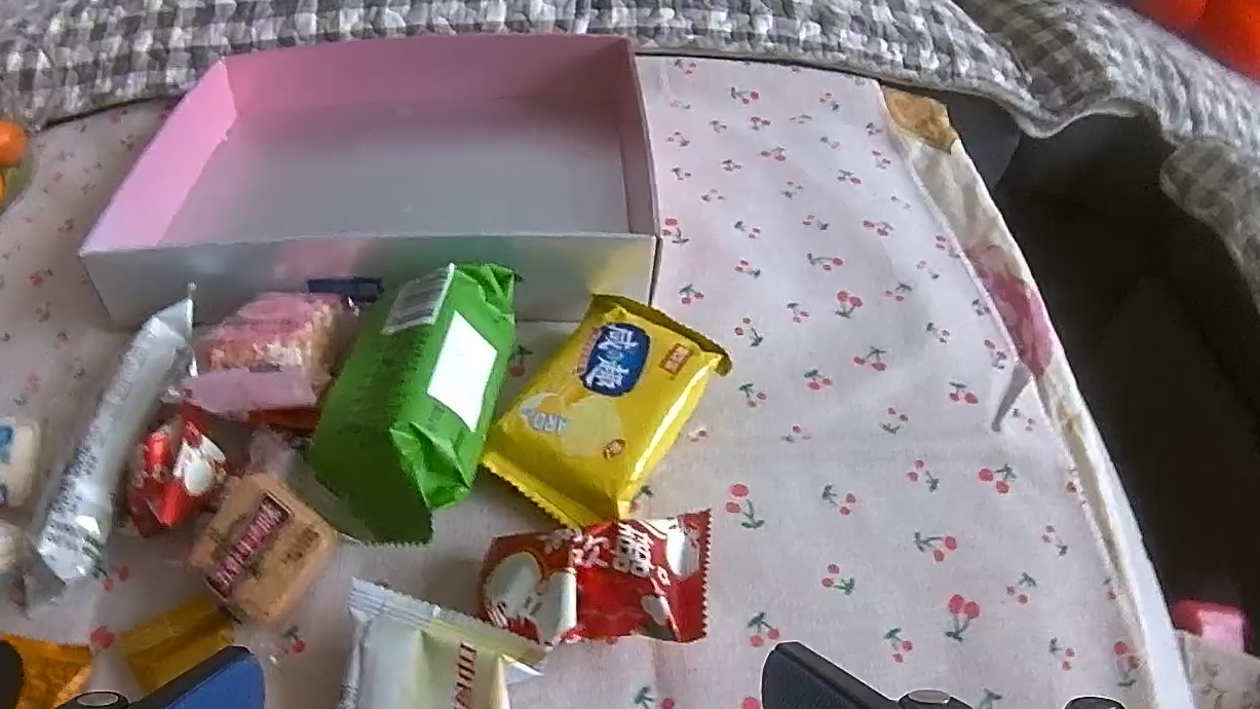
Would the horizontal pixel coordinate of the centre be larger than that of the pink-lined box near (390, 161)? yes
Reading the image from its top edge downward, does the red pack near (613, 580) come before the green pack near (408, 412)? no
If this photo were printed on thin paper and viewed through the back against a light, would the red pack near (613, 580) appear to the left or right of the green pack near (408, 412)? left
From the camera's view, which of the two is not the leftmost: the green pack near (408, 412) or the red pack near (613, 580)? the red pack
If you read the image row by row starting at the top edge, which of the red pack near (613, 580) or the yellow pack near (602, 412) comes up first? the yellow pack
